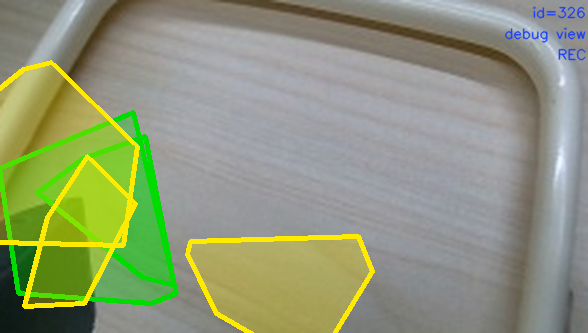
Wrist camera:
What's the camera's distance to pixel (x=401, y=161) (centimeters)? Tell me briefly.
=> Depth: 16.1 cm.
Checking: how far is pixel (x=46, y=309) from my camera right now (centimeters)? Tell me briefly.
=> It's roughly 7.5 cm from the lens.
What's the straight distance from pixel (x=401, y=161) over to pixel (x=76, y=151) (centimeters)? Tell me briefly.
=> Approximately 10.0 cm.
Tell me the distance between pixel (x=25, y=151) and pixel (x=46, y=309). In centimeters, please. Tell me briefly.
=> It's about 11.2 cm.
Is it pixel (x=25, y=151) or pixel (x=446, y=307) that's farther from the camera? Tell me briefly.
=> pixel (x=25, y=151)
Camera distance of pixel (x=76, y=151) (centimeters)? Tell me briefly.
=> 17.0 cm from the camera.
